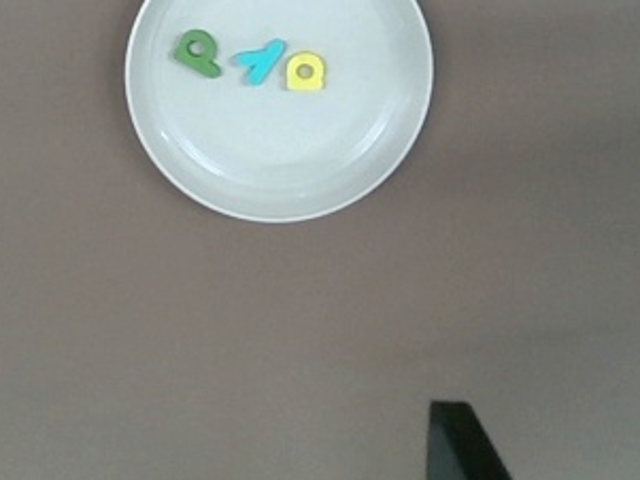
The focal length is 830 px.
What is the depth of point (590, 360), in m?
0.622
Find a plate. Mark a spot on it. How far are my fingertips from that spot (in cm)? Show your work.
Where the fingertips would meet: pixel (193, 419), depth ≈ 16.4 cm
Plate: pixel (277, 64), depth ≈ 54.6 cm
Ahead = object depth - fingertip depth = 54.6 - 16.4 = 38.2 cm
Right of the fingertips ≈ 3.1 cm
Down from the fingertips ≈ -9.7 cm
Straight-line distance = √(ahead² + right² + down²) = √(38.2² + 3.1² + (-9.7)²) = 39.5 cm
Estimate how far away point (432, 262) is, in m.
0.596
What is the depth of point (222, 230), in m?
0.585
